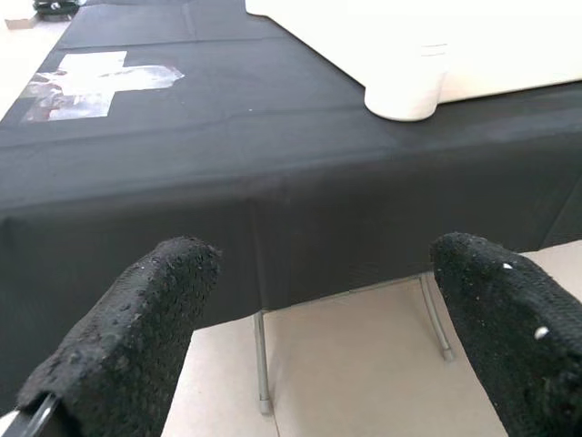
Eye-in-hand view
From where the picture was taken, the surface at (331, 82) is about 30.9 centimetres away.
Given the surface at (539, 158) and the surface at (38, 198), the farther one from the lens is the surface at (539, 158).
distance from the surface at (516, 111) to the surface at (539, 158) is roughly 4.8 centimetres
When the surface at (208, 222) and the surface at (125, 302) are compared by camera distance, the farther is the surface at (208, 222).
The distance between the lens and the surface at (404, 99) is 24.8 centimetres.
